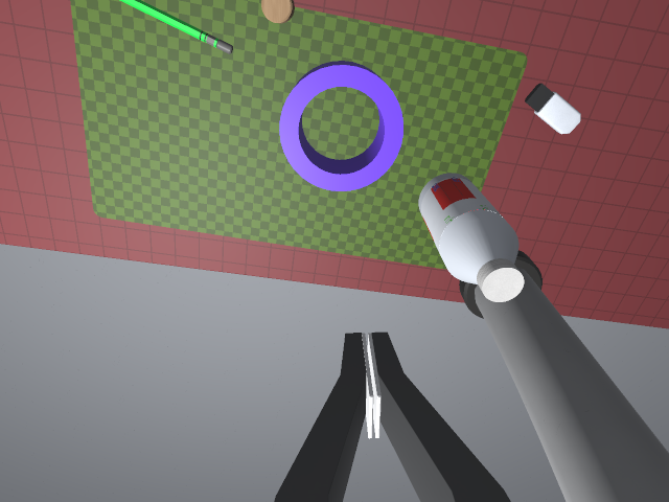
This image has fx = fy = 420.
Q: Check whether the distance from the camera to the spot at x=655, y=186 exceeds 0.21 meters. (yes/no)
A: yes
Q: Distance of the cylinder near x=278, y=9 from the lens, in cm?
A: 33.9
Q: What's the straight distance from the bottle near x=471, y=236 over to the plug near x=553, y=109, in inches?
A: 6.8
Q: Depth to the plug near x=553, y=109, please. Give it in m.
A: 0.395
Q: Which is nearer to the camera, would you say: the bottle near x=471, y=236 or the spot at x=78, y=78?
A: bottle near x=471, y=236
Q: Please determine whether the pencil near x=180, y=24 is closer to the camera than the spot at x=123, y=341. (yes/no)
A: yes
